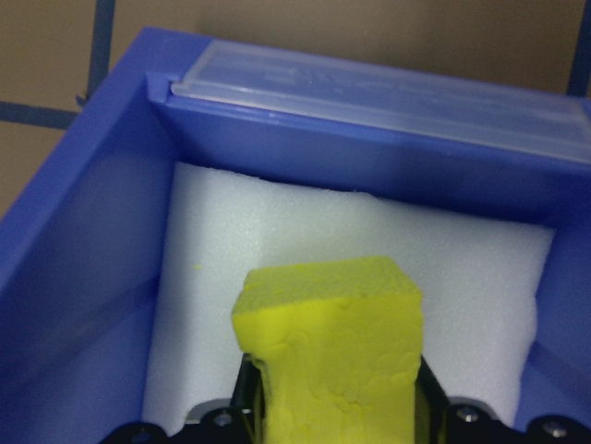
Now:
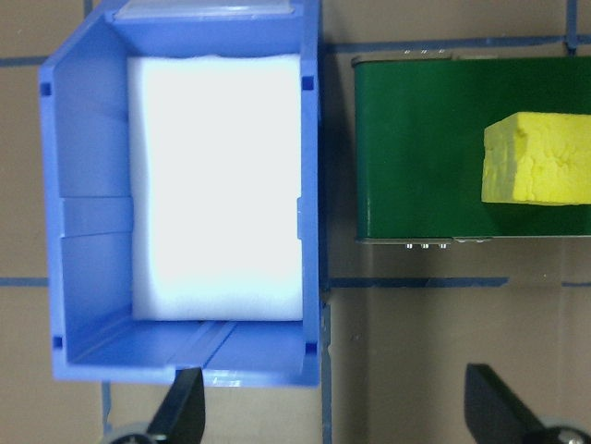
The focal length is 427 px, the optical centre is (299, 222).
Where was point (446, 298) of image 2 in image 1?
out of view
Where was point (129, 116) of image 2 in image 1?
[160, 283]
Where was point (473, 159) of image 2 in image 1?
out of view
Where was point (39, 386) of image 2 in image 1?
out of view
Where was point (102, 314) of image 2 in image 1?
out of view
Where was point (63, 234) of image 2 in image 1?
out of view
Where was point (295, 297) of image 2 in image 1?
out of view
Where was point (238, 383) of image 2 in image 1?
out of view
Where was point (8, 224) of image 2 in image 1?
out of view
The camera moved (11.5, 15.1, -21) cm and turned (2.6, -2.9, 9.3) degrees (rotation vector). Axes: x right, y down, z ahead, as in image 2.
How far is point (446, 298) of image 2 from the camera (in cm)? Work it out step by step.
Same point in image 1: out of view, so can't triangulate
Depth by eye: about 42.8 cm
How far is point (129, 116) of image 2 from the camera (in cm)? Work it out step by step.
Same point in image 1: (160, 283)
Lens distortion: small
Corrected for the turn = (160, 283) rotated by (-2.6, 2.9, -9.3) degrees = (195, 322)
Shift in y = 322 - 116 = 206 px
Pixels from centre = 322 - 222 = 100 px
Depth = (focal length * move down - pixels from centre * move ahead) / shift = (427 * 15.1 - 100 * (-21)) / 206 = (6447.7 - (-2100)) / 206 = 8547.7 / 206 = 41.5 cm
